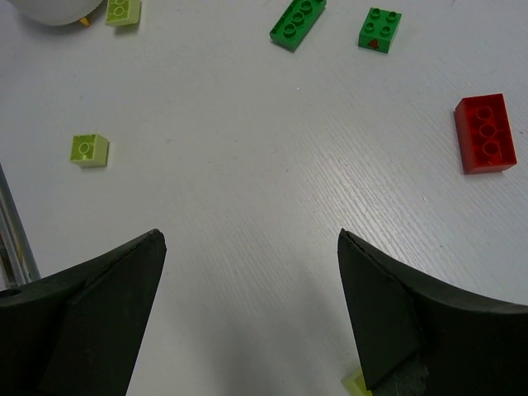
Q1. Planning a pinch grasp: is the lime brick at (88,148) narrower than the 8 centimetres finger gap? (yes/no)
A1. Yes

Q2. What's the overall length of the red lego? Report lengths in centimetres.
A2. 6.7

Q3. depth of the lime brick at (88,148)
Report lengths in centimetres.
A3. 35.4

